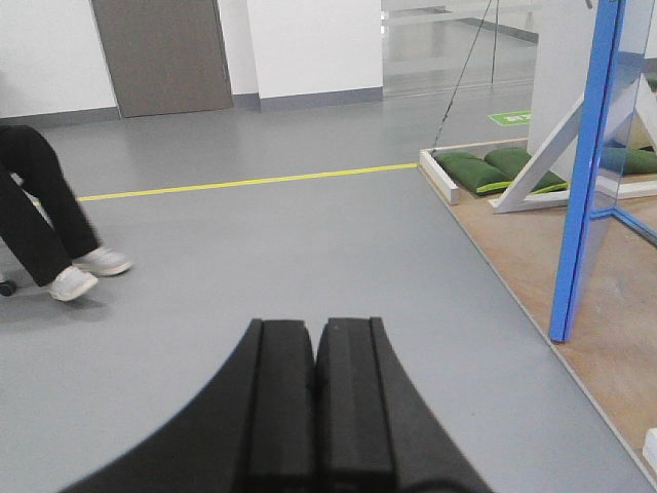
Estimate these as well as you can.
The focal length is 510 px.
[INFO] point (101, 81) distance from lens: 3.8 m
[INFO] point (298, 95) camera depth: 3.8 m
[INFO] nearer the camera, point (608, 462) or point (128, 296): point (608, 462)
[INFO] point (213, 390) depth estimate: 0.1 m
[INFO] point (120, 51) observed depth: 3.7 m
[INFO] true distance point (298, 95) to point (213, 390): 3.8 m
